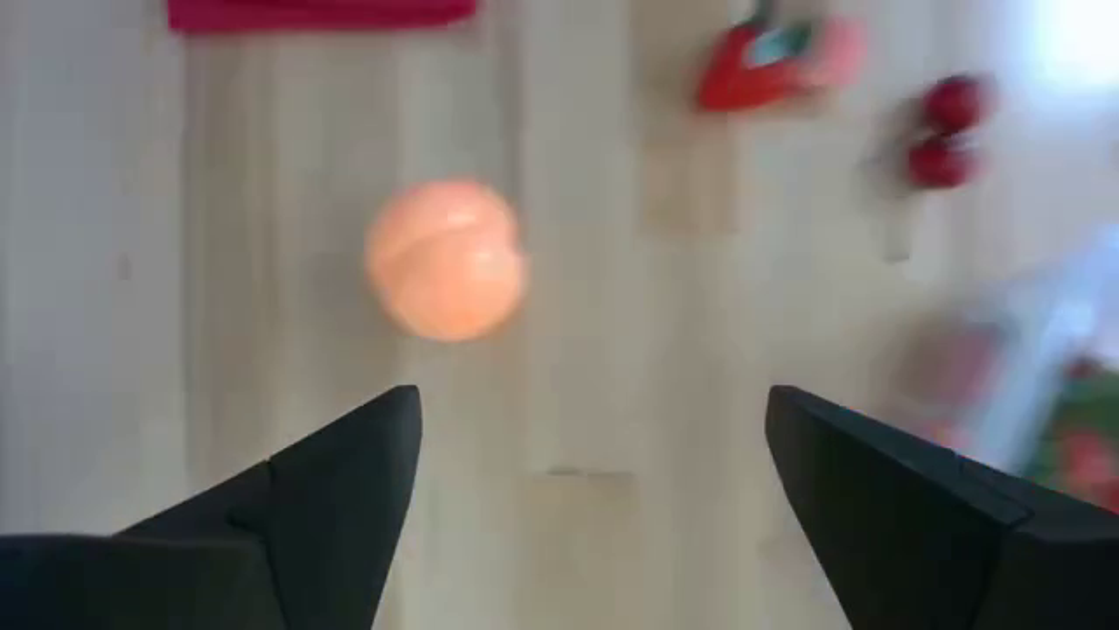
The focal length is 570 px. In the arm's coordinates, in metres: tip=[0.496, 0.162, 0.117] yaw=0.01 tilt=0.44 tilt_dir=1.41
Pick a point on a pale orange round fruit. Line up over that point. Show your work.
Pale orange round fruit: at (446, 261)
Spot straight below the gripper: (562, 384)
Error right in the picture ≈ -0.045 m
Error up in the picture ≈ 0.045 m
Picture right, in the arm's axes = (cos(yaw), sin(yaw)) = (cos(0.01), sin(0.01)) = (1.000, 0.010)
Picture up, in the arm's axes = (-sin(yaw), cos(yaw)) = (-0.010, 1.000)
Move = error right × picture right + error up × picture up = -0.045 × (1.000, 0.010) + 0.045 × (-0.010, 1.000) = (-0.045, 0.045) m
Goal = tip + move = (0.496, 0.162) + (-0.045, 0.045) = (0.451, 0.207) m
Length of the move = √((-0.045)² + 0.045²) = 0.064 m
Already lined up (within 0.02 m)? 0.064 ≥ 0.02, so no
